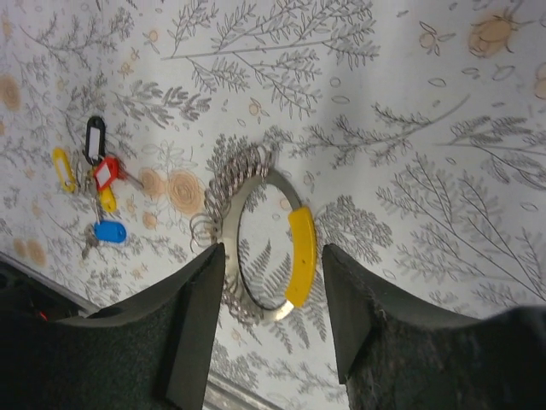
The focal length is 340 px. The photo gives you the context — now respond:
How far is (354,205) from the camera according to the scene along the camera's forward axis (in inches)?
8.88

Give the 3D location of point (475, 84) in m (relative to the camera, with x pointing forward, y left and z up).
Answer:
(0.177, -0.107, 0.067)

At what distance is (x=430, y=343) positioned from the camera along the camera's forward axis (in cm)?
4.7

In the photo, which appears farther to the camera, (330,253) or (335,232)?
(335,232)

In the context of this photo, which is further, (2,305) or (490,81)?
(2,305)

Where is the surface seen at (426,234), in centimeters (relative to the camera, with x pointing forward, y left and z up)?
(20.9, -9.5, -1.6)

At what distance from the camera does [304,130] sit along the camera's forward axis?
0.23m

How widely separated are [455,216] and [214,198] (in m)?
0.18

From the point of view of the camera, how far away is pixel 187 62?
0.26 m

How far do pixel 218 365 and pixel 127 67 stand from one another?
290 mm

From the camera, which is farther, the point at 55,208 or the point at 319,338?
the point at 55,208

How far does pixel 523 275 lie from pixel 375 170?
0.10 m

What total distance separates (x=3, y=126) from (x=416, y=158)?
0.46 m

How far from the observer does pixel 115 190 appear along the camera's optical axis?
33.3cm

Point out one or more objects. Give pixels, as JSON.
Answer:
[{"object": "hoop", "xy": [301, 255]}]

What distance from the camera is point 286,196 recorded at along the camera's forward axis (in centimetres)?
24.5

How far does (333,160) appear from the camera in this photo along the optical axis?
0.22 meters

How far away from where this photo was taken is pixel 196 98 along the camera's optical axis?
0.26 m
